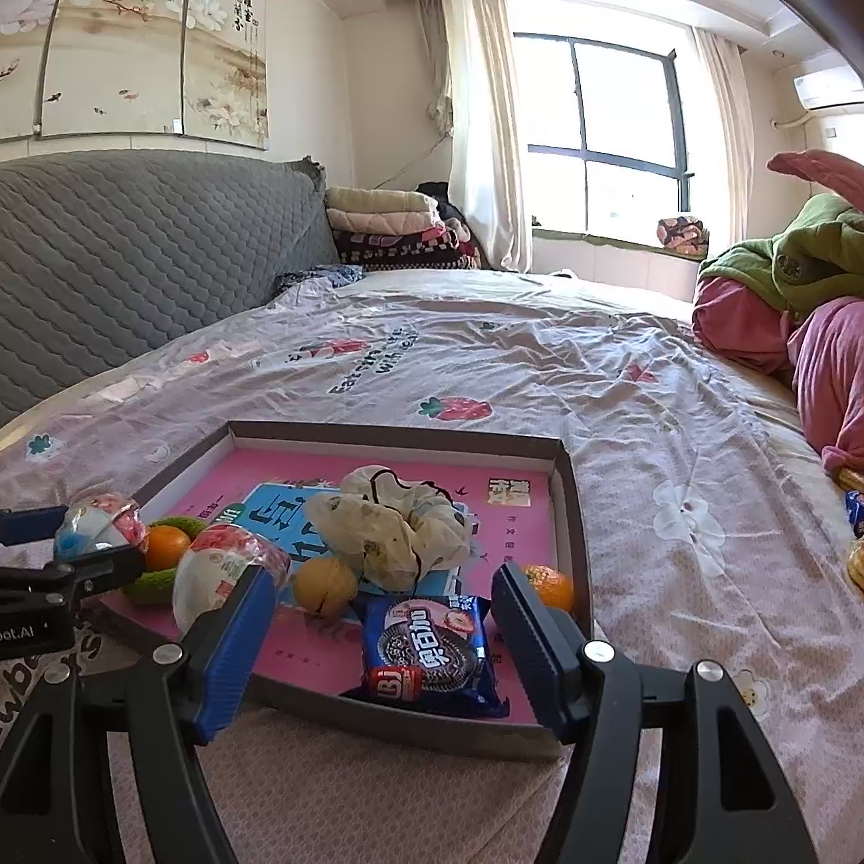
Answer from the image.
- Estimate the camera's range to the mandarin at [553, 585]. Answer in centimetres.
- 16.7 centimetres.
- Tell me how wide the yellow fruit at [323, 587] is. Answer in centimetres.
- 3.1 centimetres.
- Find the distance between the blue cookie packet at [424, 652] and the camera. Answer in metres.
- 0.151 metres.
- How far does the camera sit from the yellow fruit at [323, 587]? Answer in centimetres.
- 19.3 centimetres.
